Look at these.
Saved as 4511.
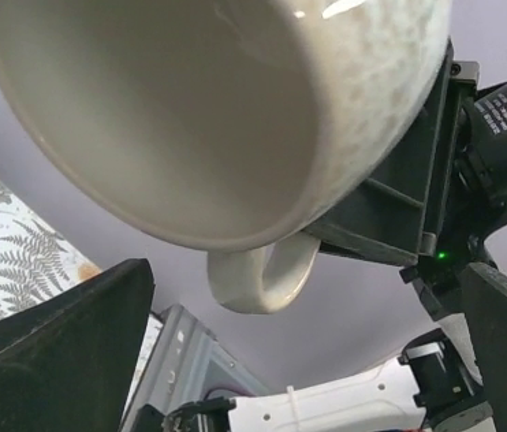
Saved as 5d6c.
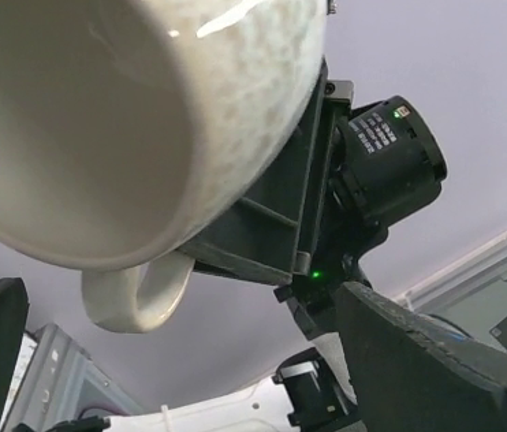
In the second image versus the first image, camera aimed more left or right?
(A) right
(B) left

(A)

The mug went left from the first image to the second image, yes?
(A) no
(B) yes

(B)

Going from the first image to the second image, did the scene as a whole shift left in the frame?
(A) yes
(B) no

(A)

